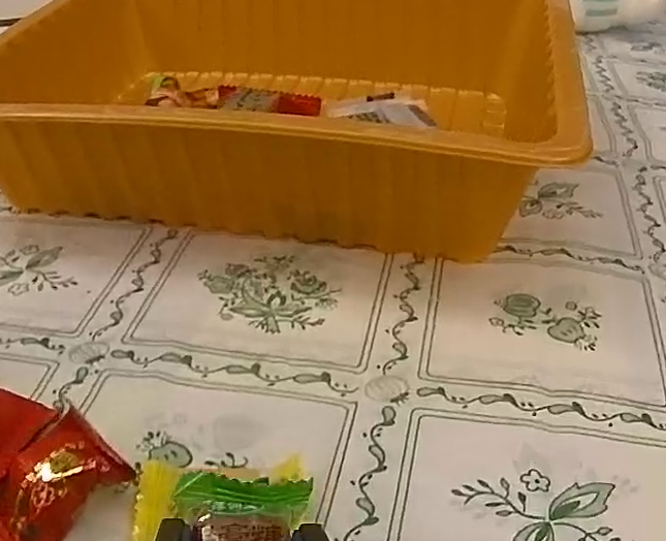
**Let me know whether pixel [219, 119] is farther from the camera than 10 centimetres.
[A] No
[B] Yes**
B

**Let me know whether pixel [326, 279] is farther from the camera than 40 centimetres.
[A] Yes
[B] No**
B

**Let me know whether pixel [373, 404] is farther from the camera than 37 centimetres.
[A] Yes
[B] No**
B

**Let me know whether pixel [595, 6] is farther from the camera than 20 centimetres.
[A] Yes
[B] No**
A

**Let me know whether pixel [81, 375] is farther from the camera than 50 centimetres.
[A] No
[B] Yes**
A

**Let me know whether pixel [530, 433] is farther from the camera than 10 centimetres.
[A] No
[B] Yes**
B

